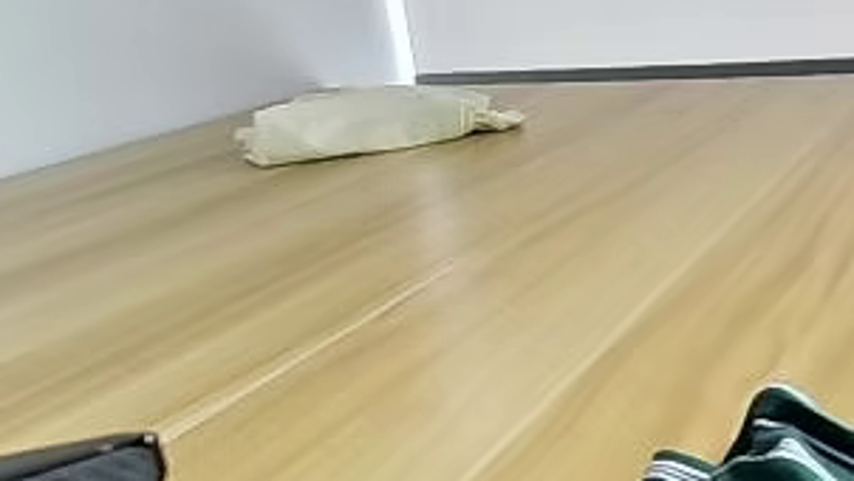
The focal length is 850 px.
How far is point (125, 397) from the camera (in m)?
0.34
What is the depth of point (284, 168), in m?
0.64
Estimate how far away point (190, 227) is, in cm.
53.0
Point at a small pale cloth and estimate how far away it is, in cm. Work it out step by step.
Location: (320, 125)
Edge pixels: (235, 136), (490, 103)
Span in pixels = √((490 − 235)² + (136 − 103)²) = 257 px
Actual span ≈ 19.6 cm
Depth = focal length × actual span ÷ span in pixels = 850 × 19.6 ÷ 257 = 64.8 cm
